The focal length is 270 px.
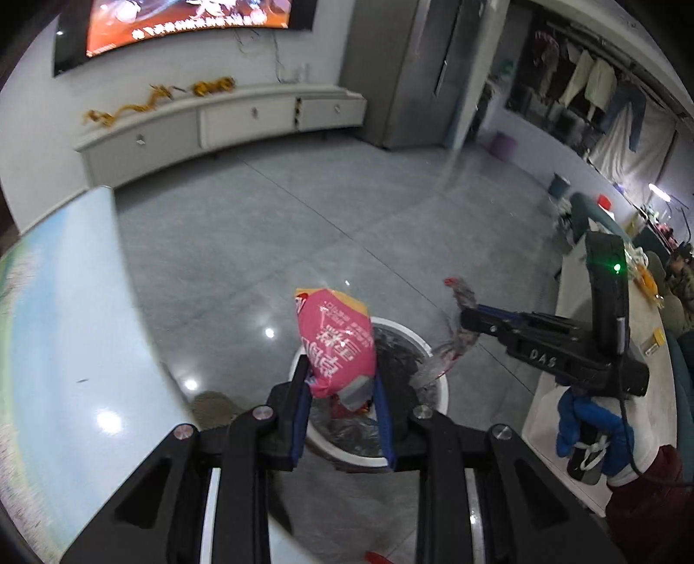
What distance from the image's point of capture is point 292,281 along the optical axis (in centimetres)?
81.5

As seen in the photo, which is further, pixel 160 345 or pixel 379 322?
pixel 160 345

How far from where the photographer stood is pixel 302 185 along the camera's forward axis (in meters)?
1.21

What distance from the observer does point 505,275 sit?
1062mm

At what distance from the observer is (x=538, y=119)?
7.711ft

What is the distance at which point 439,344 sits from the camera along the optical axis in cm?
75.8

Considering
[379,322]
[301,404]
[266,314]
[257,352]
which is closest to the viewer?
[301,404]

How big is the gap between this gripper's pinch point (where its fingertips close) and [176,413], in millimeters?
117

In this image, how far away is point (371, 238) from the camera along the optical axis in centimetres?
102.0

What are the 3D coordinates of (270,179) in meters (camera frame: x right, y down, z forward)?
(-0.362, -0.557, 1.204)

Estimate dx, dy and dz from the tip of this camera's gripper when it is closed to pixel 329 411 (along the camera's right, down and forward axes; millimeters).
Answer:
(-19, 130, 210)

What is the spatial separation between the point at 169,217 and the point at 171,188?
0.876 feet

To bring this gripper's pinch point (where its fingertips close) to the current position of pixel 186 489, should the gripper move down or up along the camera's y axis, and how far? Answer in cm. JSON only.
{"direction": "down", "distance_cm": 1.6}

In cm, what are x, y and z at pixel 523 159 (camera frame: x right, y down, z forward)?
(251.4, -185.4, 274.6)

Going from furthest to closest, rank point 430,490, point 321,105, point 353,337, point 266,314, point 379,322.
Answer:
point 321,105 → point 266,314 → point 379,322 → point 353,337 → point 430,490

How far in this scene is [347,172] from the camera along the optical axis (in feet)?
4.53

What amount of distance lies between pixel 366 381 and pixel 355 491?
54.4 centimetres

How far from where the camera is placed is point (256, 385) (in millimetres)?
591

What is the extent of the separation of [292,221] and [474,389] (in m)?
0.88

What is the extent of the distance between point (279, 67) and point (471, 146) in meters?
2.52

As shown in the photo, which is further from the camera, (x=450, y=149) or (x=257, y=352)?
(x=450, y=149)

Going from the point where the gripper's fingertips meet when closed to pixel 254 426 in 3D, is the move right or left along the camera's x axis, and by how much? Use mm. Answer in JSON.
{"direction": "left", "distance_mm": 26}

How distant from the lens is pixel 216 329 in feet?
2.17

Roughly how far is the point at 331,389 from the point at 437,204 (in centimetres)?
144.4

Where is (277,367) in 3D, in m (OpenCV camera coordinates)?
(-0.164, 0.187, 0.630)

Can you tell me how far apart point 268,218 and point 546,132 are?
3821 millimetres

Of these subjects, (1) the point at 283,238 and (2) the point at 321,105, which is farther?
(2) the point at 321,105
